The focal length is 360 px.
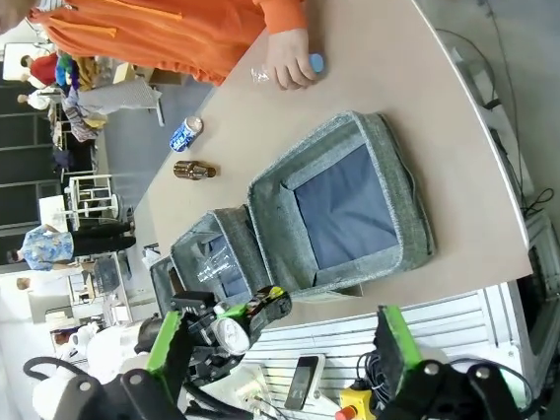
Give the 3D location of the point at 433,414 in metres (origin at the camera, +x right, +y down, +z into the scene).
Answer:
(0.046, 0.061, 0.087)

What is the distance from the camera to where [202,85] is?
106.68 inches

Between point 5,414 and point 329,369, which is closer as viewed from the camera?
point 329,369

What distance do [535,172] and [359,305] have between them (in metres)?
1.017

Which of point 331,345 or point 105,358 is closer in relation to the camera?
point 105,358

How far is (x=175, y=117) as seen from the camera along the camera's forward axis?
3.151 metres

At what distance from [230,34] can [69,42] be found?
363mm

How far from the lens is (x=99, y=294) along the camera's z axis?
2.600m

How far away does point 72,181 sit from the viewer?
17.476 feet

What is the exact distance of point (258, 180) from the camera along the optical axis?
635 mm

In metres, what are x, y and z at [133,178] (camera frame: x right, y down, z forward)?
(-1.948, -0.418, 4.437)

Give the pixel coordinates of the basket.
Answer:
(410,198)

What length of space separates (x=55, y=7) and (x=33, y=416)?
6.723m

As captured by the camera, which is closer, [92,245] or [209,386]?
[209,386]

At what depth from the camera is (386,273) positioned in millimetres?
432

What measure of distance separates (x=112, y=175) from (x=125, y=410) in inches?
238.22

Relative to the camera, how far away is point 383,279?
1.771 ft

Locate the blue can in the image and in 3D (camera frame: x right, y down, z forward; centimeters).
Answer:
[185, 134], at (-25.8, -20.8, 93.6)

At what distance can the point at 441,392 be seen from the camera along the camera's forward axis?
0.090 metres
